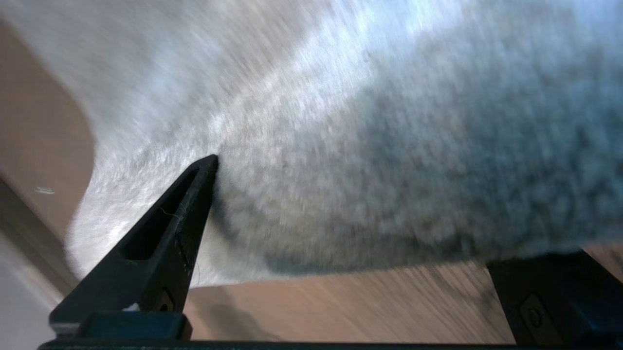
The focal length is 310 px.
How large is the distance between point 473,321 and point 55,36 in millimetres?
373

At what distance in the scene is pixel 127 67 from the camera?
0.655ft

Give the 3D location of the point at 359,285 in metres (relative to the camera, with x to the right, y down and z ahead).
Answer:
(0.034, 0.078, 0.228)

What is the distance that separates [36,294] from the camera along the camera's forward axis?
1.708 ft

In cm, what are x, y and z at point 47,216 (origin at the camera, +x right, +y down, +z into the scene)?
(-46.1, 6.6, 54.7)

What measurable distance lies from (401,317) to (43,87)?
15.68 inches

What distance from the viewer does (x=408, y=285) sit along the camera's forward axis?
20.3 centimetres

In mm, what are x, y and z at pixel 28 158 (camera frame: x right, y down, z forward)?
(-405, -29, 448)

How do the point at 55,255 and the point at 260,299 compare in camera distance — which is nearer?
the point at 260,299

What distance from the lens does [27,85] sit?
0.336 meters

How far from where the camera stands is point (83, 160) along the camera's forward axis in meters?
0.355

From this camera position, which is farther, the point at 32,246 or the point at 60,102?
the point at 32,246

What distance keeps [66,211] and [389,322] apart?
1.644 ft

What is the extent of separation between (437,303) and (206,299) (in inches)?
11.36

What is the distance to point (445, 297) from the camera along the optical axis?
0.193m

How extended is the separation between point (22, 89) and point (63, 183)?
13.1 cm

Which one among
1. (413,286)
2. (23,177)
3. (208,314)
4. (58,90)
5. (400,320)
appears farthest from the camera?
(23,177)

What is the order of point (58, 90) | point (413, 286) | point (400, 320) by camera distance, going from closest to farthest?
point (413, 286)
point (400, 320)
point (58, 90)

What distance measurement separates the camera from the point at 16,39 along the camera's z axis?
0.292 m

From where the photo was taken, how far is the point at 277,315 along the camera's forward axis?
0.314 metres

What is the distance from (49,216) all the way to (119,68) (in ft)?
1.593

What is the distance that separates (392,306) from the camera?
0.221m

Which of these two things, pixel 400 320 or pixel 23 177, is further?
pixel 23 177
